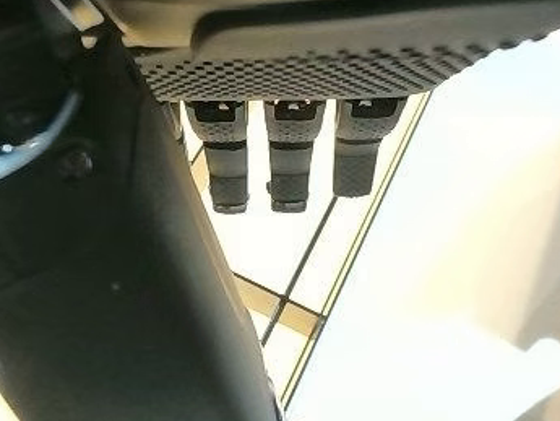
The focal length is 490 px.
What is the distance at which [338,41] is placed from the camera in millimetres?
65

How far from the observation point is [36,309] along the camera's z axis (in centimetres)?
5.3

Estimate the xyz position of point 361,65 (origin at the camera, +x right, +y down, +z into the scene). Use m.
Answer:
(0.011, -0.020, 0.075)

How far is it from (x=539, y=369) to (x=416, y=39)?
12.3cm

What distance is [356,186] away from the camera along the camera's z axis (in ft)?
0.561

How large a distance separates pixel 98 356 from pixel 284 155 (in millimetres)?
119

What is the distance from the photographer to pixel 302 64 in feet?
0.243

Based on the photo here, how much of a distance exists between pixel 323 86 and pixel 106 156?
0.043m

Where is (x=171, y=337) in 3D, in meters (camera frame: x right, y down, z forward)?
(-0.014, 0.016, 0.061)

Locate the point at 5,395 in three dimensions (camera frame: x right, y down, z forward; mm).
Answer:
(-36, 24, 59)

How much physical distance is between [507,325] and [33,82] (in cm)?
18.8

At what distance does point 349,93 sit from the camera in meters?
0.089

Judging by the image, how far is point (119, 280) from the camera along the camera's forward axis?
0.055 m

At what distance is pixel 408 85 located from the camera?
0.278 ft

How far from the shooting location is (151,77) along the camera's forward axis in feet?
0.257

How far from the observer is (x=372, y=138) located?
15.2cm

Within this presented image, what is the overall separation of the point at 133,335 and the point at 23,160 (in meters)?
0.024
